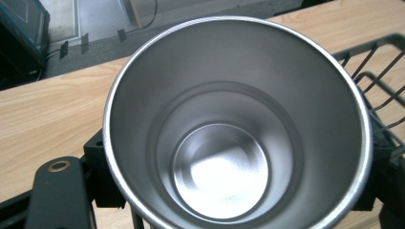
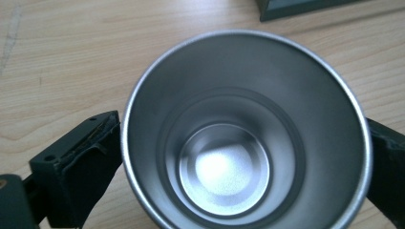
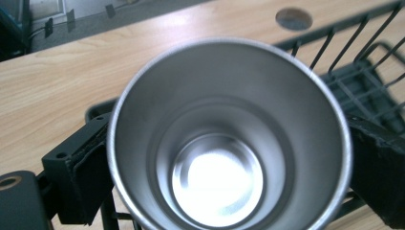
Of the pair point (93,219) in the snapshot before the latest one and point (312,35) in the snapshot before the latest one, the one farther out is point (312,35) in the snapshot before the latest one.
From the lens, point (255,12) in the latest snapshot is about 0.293 m away.
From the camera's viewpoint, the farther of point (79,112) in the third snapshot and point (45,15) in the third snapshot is point (45,15) in the third snapshot.
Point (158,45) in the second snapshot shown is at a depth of 0.187 m.
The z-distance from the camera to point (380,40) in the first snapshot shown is 0.166 m.
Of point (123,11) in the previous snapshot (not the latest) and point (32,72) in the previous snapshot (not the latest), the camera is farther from point (123,11) in the previous snapshot (not the latest).
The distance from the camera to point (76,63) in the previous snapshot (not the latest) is 0.182 m.
